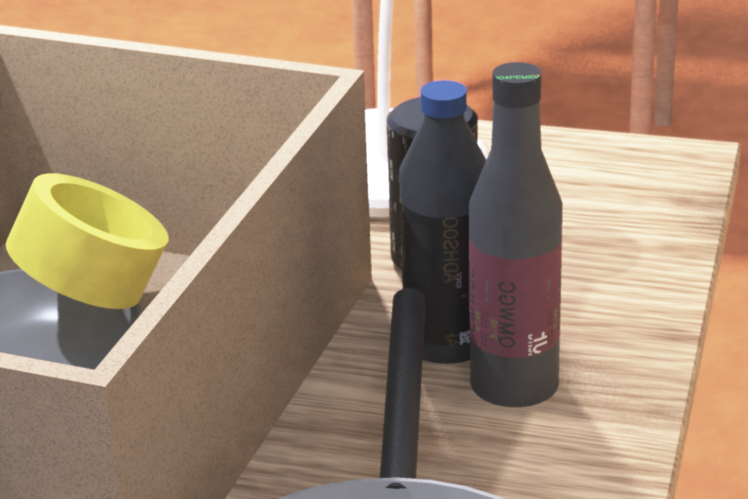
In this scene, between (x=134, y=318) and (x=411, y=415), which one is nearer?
(x=411, y=415)

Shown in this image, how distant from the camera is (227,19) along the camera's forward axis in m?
3.362

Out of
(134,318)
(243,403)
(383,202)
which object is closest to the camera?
(243,403)

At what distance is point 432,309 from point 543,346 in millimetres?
87

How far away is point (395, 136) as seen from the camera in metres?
1.351

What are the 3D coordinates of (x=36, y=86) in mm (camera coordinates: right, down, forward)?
(-250, -121, 1405)

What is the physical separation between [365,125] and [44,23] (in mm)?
2141

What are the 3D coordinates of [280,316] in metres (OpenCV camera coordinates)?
(-0.061, 0.044, 1.232)

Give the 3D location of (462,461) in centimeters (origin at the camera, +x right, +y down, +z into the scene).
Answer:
(5.6, 13.5, 121.0)

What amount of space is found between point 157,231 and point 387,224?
8.73 inches

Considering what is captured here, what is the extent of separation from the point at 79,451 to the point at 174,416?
79mm

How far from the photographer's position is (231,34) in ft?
10.839

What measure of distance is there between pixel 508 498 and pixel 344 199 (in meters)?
0.259

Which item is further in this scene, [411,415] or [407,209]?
[407,209]

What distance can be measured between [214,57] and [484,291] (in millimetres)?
274

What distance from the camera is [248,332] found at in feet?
3.876

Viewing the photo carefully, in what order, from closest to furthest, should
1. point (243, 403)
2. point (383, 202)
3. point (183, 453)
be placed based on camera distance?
point (183, 453), point (243, 403), point (383, 202)

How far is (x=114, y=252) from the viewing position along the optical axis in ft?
4.157

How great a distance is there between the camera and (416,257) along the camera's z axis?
127.0cm

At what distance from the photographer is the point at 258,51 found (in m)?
3.239

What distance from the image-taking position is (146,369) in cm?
104.3

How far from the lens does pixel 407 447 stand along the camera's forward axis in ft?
3.755

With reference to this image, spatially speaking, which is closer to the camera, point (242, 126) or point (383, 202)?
point (242, 126)
